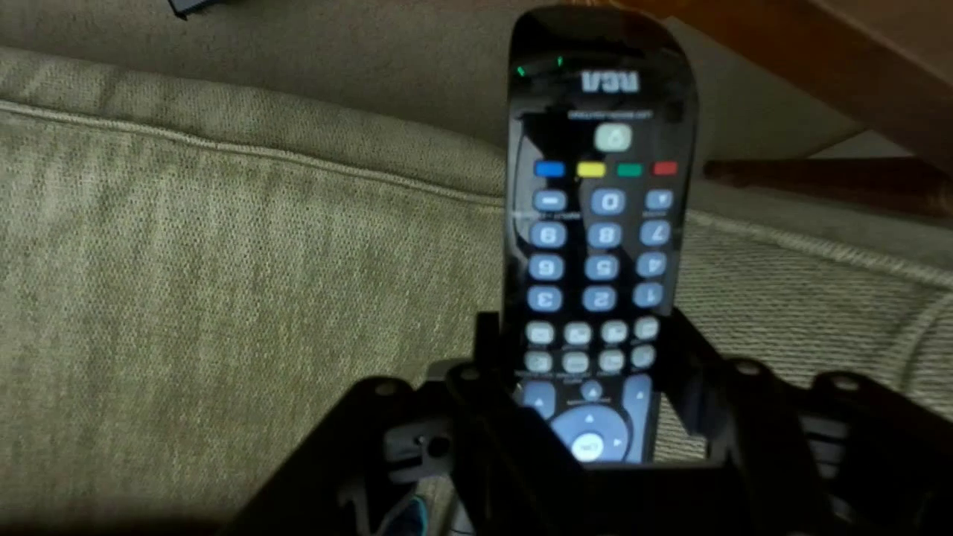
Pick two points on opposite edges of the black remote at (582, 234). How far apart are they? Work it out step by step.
True span ≈ 4.7 cm
Edge pixels: (504, 232), (681, 237)
Span in the image = √((681 − 504)² + (237 − 232)²) = 177 px
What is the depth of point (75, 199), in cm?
35.1
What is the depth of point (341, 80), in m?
0.793
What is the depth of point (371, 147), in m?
0.410
